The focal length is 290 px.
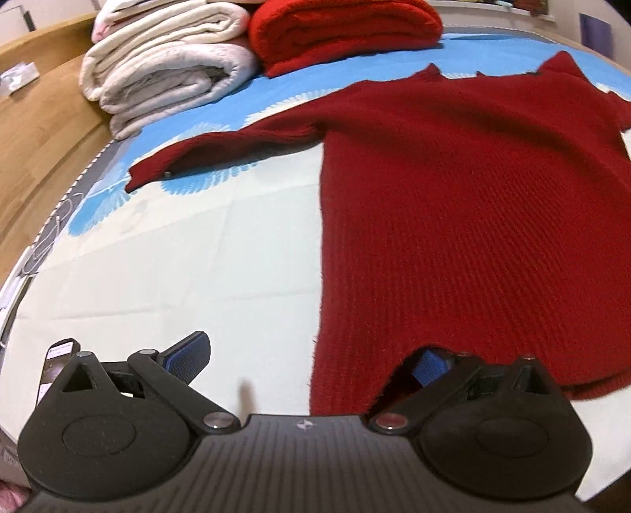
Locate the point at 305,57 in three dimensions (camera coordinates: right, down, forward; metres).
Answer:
(-0.010, -0.611, 0.720)

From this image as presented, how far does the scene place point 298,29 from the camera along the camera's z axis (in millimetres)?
645

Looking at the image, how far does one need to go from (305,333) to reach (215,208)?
0.218 meters

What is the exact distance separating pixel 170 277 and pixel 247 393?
0.550 feet

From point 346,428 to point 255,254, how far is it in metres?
0.237

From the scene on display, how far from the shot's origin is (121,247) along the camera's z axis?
1.231ft

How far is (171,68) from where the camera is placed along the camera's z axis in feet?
2.211

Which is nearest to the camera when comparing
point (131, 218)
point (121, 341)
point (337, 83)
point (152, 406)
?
point (152, 406)

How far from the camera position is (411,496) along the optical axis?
38 mm

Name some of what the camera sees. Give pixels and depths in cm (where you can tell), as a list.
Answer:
- folded bright red blanket (343, 31): 65.5 cm
- dark red knitted sweater (453, 205)

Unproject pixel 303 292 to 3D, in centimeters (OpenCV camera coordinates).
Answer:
(-0.4, 2.2, 24.0)

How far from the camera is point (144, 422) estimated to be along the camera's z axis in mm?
54

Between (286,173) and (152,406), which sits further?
(286,173)

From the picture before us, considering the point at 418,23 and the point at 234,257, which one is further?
the point at 418,23

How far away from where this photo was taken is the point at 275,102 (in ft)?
1.915

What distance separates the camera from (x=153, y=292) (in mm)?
292

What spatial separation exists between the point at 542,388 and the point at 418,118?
31.7cm

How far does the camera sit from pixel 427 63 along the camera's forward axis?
58.8 cm
